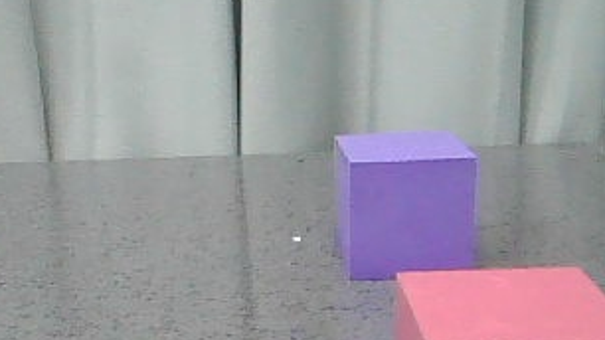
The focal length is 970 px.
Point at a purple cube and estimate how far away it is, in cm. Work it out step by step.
Pixel: (406, 182)
Endpoints: (339, 206), (474, 202)
Size in pixels = sqrt((474 - 339)^2 + (206 - 202)^2) = 135 px
Actual size: about 6.4 cm
Distance = focal length * actual size / size in pixels = 970 * 6.4 / 135 = 46.0 cm
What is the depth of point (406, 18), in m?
0.70
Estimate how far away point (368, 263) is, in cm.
47.0
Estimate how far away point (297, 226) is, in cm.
56.0
